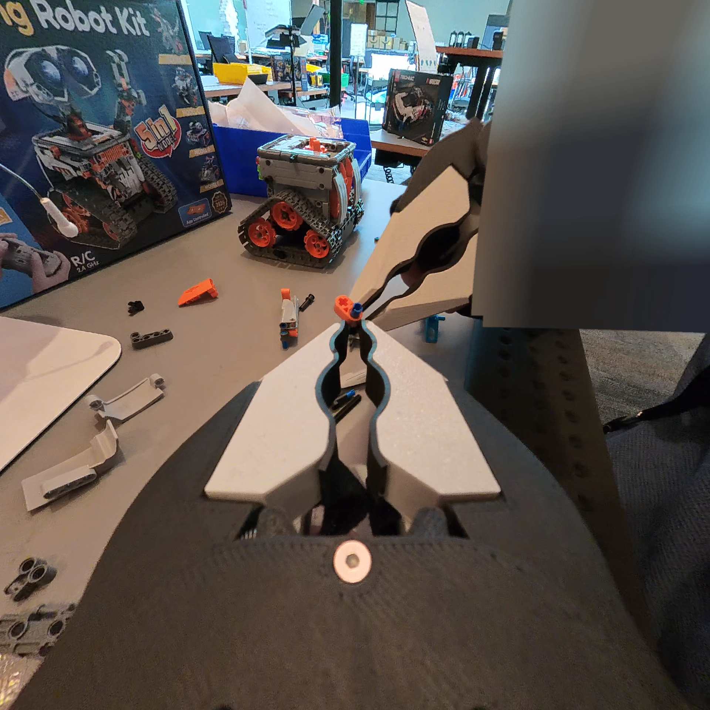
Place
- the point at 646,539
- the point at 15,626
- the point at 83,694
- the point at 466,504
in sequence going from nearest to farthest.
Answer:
the point at 83,694 → the point at 466,504 → the point at 15,626 → the point at 646,539

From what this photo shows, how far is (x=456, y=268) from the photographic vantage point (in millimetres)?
156

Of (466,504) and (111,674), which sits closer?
(111,674)

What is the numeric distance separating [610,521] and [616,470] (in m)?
0.057

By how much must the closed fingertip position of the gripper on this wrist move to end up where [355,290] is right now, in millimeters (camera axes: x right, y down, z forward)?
(0, -18, 5)

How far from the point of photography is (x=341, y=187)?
34.7 centimetres

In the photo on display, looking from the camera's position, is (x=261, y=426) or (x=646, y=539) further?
(x=646, y=539)

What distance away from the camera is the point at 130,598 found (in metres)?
0.048

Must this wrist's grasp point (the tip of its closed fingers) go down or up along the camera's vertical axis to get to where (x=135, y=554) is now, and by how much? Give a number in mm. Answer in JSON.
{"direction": "down", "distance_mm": 51}

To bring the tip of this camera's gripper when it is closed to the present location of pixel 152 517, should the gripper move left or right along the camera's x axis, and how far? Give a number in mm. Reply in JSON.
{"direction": "left", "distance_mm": 40}

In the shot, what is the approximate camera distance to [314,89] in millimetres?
2772

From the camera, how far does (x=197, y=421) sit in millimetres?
219

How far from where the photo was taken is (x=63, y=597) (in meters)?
0.147

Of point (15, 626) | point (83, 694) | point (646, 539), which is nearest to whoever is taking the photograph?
point (83, 694)

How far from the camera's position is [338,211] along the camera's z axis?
1.212ft

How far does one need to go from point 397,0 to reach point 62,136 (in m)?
6.696

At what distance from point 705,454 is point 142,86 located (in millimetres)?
584

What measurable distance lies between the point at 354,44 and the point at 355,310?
20.211 feet

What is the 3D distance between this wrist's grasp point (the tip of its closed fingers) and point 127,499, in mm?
174

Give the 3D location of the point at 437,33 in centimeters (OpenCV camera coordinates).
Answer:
(123.6, -480.2, 445.4)

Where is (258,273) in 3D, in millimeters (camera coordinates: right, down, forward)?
(-119, -101, 368)

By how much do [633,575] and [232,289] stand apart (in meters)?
0.386

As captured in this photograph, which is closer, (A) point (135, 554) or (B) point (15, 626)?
(A) point (135, 554)

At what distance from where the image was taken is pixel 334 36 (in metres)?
1.185

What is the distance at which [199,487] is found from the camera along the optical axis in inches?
2.54

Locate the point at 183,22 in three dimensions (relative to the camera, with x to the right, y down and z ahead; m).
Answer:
(-0.197, -0.383, 0.343)

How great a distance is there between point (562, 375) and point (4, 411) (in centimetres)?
42.3
